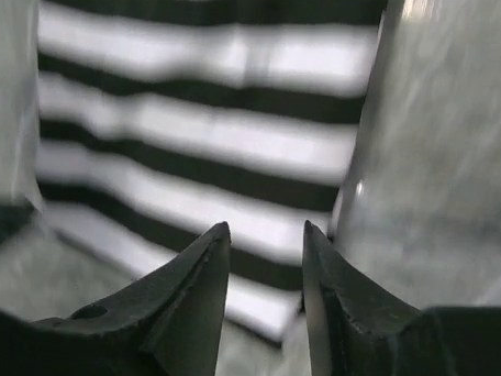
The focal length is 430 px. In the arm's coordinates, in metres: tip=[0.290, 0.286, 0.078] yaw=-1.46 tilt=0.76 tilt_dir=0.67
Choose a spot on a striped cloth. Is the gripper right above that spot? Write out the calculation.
Striped cloth: at (207, 54)
Spot straight below the gripper: (314, 201)
Gap right in the picture: about -0.056 m
Gap up in the picture: about 0.062 m
Picture right, in the arm's axes = (cos(yaw), sin(yaw)) = (cos(-1.46), sin(-1.46)) = (0.111, -0.994)
Picture up, in the arm's axes = (-sin(yaw), cos(yaw)) = (0.994, 0.111)
Move = gap right * picture right + gap up * picture up = -0.056 * (0.111, -0.994) + 0.062 * (0.994, 0.111) = (0.055, 0.063) m
Goal = tip + move = (0.290, 0.286) + (0.055, 0.063) = (0.345, 0.349) m
Distance to move = sqrt(0.055^2 + 0.063^2) = 0.084 m
Lined up (within 0.02 m)? 0.084 >= 0.02, so no
